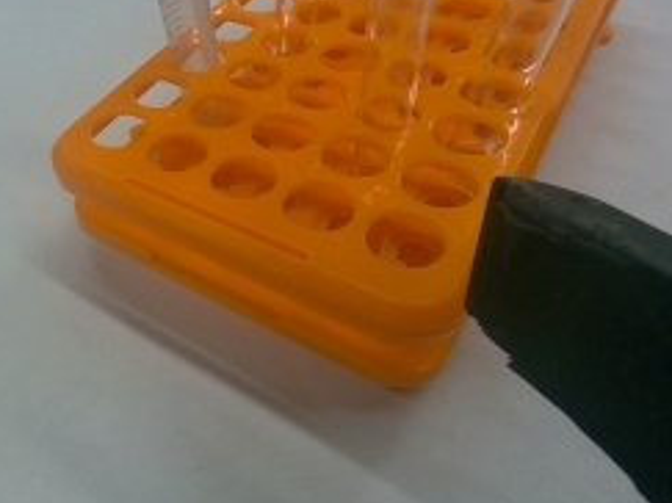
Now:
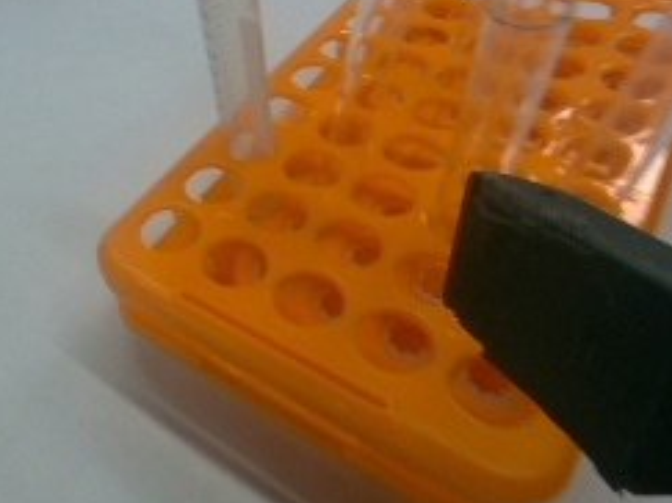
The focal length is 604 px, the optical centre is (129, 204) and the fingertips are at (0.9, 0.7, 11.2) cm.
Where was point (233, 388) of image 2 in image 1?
[178, 274]
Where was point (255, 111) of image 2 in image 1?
[200, 28]
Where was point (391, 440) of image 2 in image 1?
[309, 287]
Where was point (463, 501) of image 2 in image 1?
[377, 338]
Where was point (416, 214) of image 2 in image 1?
[346, 106]
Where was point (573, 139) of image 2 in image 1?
[490, 39]
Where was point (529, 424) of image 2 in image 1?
[434, 263]
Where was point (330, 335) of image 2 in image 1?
[261, 204]
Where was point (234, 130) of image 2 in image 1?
[181, 45]
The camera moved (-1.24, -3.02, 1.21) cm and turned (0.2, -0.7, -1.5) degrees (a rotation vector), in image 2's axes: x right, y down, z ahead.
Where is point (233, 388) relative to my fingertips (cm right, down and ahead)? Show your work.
Match in image 1: (178, 274)
Lens distortion: small
Corrected for the turn = (178, 274) rotated by (-0.2, 0.7, 1.5) degrees = (184, 278)
Parallax in y = 278 - 388 = -110 px
Pixels from centre = 278 - 204 = 74 px
Depth = (focal length * move down - pixels from centre * move ahead) / parallax = (604 * (-3.02) - 74 * 1.21) / (-110) = (-1824.08 - 89.54) / (-110) = -1913.62 / (-110) = 17.4 cm
Right of the camera = (x - centre x) * depth / focal length = (233 - 129) * 17.4 / 604 = 3.0 cm
Down from the camera = (y - centre y) * depth / focal length = (388 - 204) * 17.4 / 604 = 5.3 cm
Offset = (right, down, depth) - fingertips = (3.0, 5.3, 17.4) - (0.9, 0.7, 11.2) = (2.1, 4.6, 6.2) cm
Is that point where the fingertips would close? no
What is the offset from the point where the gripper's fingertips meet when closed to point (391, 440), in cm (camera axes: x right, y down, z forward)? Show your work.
Match in image 1: (309, 287)
Lens distortion: small
Corrected for the turn = (309, 287) rotated by (-0.2, 0.7, 1.5) degrees = (315, 294)
Parallax in y = 294 - 440 = -146 px
Pixels from centre = 294 - 204 = 90 px
Depth = (focal length * move down - pixels from centre * move ahead) / parallax = (604 * (-3.02) - 90 * 1.21) / (-146) = (-1824.08 - 108.9) / (-146) = -1932.98 / (-146) = 13.2 cm
Right of the camera = (x - centre x) * depth / focal length = (391 - 129) * 13.2 / 604 = 5.7 cm
Down from the camera = (y - centre y) * depth / focal length = (440 - 204) * 13.2 / 604 = 5.2 cm
Offset = (right, down, depth) - fingertips = (5.7, 5.2, 13.2) - (0.9, 0.7, 11.2) = (4.8, 4.5, 2.0) cm
Is that point where the fingertips would close? no
